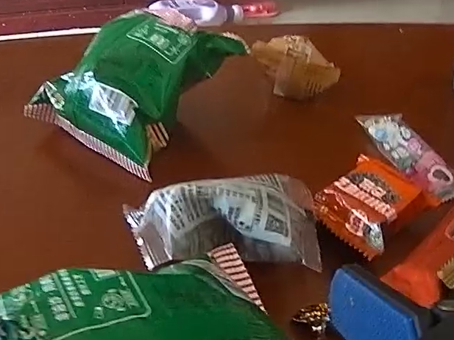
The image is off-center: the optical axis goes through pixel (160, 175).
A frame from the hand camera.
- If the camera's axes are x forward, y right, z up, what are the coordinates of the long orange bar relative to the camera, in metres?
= [0.252, 0.151, -0.050]
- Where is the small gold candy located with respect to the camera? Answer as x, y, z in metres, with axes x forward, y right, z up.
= [0.230, 0.070, -0.078]
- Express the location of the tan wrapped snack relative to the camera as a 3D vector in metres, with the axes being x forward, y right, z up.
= [0.404, 0.107, 0.056]
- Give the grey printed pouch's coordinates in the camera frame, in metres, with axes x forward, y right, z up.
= [0.253, 0.034, -0.035]
